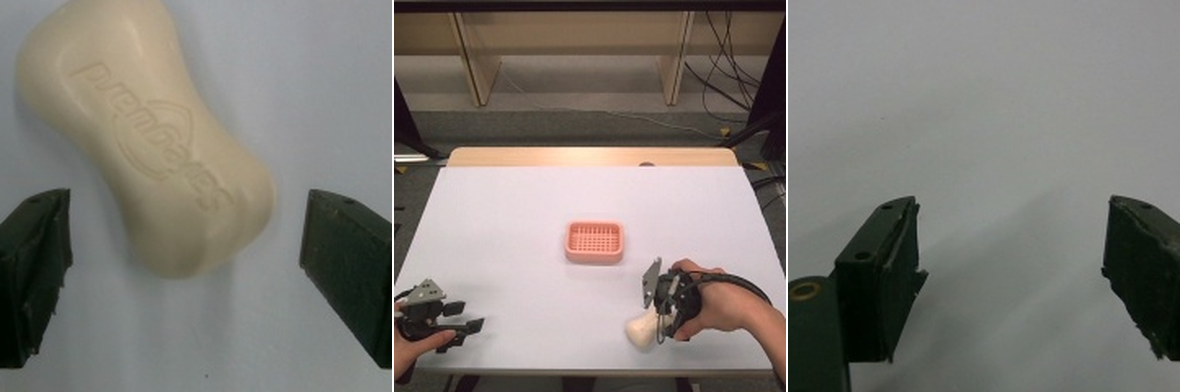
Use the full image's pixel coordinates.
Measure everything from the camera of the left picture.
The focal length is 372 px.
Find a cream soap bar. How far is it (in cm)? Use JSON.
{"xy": [145, 132], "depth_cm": 10.6}
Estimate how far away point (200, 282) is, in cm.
14.8
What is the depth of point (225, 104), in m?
0.136
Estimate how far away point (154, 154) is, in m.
0.106
